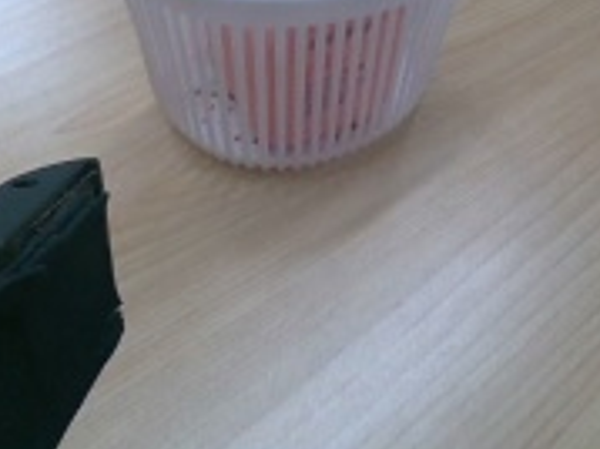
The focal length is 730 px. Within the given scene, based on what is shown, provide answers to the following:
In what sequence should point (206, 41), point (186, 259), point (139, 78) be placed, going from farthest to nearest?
point (139, 78) > point (186, 259) > point (206, 41)

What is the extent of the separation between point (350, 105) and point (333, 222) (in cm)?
4.9

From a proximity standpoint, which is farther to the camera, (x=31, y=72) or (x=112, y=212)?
(x=31, y=72)

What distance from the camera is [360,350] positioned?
0.27 m

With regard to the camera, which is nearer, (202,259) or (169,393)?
(169,393)

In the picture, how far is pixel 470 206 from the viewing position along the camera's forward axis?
12.13 inches

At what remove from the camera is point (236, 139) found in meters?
0.29

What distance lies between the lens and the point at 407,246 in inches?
11.65

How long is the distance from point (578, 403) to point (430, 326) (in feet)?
0.20

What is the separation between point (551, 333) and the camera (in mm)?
274

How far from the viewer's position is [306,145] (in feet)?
0.98

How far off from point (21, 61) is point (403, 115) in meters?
0.18

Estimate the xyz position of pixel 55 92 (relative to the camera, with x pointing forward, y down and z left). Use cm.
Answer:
(34.4, -6.1, 11.2)

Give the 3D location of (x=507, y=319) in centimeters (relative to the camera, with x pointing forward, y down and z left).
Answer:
(27.7, 3.7, -8.1)

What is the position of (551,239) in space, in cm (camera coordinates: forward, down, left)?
(29.9, 0.6, -10.6)

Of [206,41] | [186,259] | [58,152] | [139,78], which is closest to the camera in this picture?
[206,41]

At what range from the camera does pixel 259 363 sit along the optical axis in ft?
0.87

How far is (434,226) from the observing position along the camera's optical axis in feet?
0.99

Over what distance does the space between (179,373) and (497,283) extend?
127 mm

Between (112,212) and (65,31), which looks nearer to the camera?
(112,212)

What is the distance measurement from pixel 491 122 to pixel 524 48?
0.192 ft

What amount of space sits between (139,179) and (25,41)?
4.22 inches

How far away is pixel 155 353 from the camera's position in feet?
0.88
